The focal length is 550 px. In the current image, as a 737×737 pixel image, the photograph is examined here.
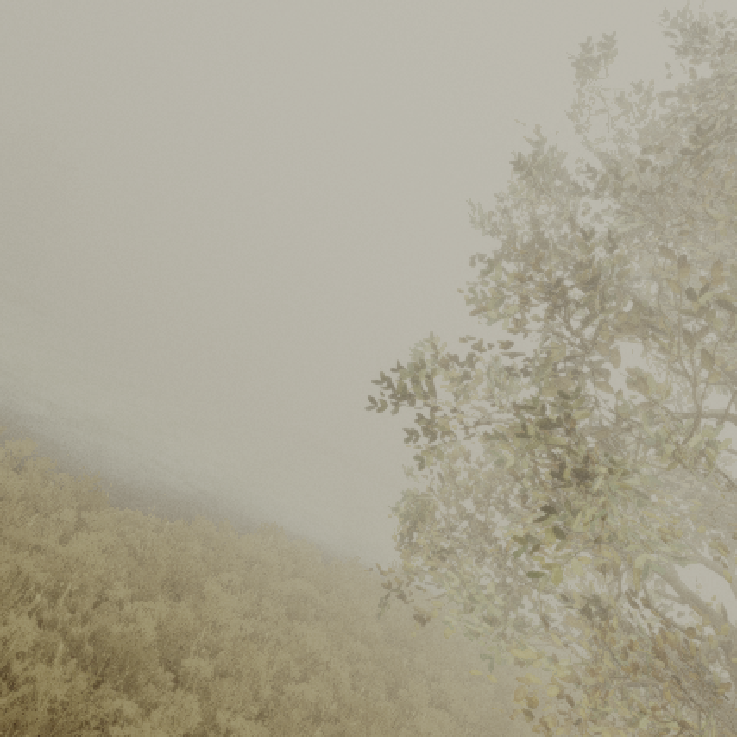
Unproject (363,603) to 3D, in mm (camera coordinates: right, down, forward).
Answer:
(-146, 5066, 12732)

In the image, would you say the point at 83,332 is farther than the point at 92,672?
Yes

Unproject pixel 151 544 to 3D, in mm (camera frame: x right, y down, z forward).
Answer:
(-3904, 3099, 10068)

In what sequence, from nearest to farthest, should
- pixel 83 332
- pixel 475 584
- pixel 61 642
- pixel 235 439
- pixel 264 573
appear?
1. pixel 61 642
2. pixel 475 584
3. pixel 264 573
4. pixel 235 439
5. pixel 83 332

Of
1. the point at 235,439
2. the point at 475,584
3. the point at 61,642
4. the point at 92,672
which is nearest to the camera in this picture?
the point at 61,642

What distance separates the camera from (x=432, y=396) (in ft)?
21.9

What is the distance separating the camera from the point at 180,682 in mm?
7080

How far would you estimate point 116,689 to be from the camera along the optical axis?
631 cm

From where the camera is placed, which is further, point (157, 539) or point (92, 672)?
point (157, 539)

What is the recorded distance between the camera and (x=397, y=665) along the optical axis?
33.6ft

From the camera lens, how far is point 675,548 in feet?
19.3

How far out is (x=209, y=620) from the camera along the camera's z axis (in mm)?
8290

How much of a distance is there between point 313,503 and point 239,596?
18023 mm

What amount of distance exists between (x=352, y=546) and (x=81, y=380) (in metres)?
16.7

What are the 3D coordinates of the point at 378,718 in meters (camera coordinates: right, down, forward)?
(0.11, 4.62, 7.93)

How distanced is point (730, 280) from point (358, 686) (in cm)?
814

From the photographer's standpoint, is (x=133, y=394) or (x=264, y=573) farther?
(x=133, y=394)

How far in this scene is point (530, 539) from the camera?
5.23 m

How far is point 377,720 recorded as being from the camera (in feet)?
25.8

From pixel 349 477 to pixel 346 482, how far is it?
529 centimetres

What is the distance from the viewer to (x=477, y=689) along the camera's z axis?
11.9m

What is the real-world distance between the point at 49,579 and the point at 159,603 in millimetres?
1522
